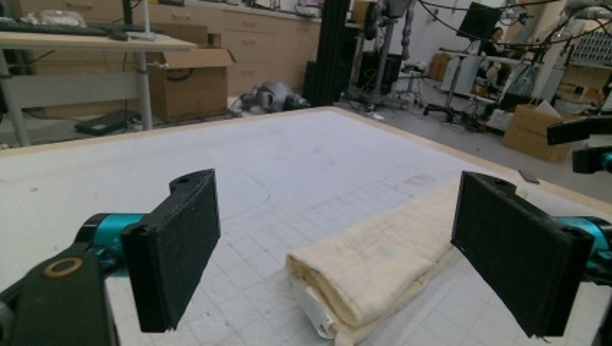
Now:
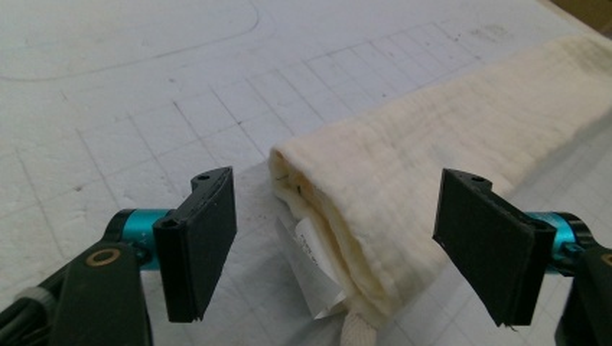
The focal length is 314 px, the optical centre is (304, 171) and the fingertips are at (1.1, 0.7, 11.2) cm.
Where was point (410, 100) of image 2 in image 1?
[362, 224]
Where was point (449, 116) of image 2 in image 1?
[388, 230]
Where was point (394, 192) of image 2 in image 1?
[357, 271]
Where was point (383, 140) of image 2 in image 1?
[347, 246]
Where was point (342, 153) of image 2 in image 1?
[324, 253]
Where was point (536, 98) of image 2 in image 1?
[444, 213]
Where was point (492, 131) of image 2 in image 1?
[417, 235]
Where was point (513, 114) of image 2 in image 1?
[429, 224]
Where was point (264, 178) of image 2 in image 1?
[284, 276]
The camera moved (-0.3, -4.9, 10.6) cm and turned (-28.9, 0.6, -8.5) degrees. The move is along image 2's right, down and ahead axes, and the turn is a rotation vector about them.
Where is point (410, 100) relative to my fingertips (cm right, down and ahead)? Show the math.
Match in image 1: (362, 224)
Lens distortion: small
Corrected for the turn = (362, 224) rotated by (28.9, -0.6, 8.5) degrees = (364, 70)
Disparity in x = 364 - 410 = -46 px
Pixels from centre = 364 - 304 = 60 px
Depth = (focal length * move right - pixels from centre * move ahead) / disparity = (314 * (-0.3) - 60 * 10.6) / (-46) = (-94.2 - 636) / (-46) = -730.2 / (-46) = 15.9 cm
Right of the camera = (x - centre x) * depth / focal length = (410 - 304) * 15.9 / 314 = 5.4 cm
Down from the camera = (y - centre y) * depth / focal length = (100 - 171) * 15.9 / 314 = -3.6 cm
Offset = (right, down, depth) - fingertips = (5.4, -3.6, 15.9) - (1.1, 0.7, 11.2) = (4.3, -4.3, 4.7) cm
Would the fingertips close on that exact spot? no
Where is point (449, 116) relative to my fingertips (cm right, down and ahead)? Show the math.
Match in image 1: (388, 230)
Lens distortion: small
Corrected for the turn = (388, 230) rotated by (28.9, -0.6, 8.5) degrees = (389, 80)
Disparity in x = 389 - 449 = -60 px
Pixels from centre = 389 - 304 = 85 px
Depth = (focal length * move right - pixels from centre * move ahead) / disparity = (314 * (-0.3) - 85 * 10.6) / (-60) = (-94.2 - 901) / (-60) = -995.2 / (-60) = 16.6 cm
Right of the camera = (x - centre x) * depth / focal length = (449 - 304) * 16.6 / 314 = 7.7 cm
Down from the camera = (y - centre y) * depth / focal length = (116 - 171) * 16.6 / 314 = -2.9 cm
Offset = (right, down, depth) - fingertips = (7.7, -2.9, 16.6) - (1.1, 0.7, 11.2) = (6.6, -3.6, 5.4) cm
Would the fingertips close on that exact spot? no
